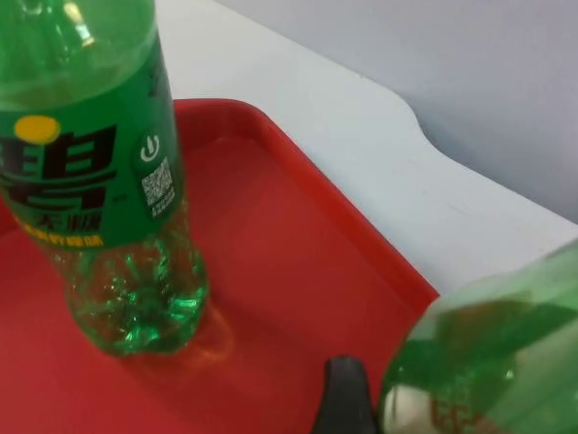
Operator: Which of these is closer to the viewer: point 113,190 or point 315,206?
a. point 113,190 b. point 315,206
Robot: a
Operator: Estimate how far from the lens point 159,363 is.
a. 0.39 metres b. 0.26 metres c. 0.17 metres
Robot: b
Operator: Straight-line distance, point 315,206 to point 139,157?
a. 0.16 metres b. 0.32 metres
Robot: a
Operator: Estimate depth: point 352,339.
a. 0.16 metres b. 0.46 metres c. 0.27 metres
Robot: c
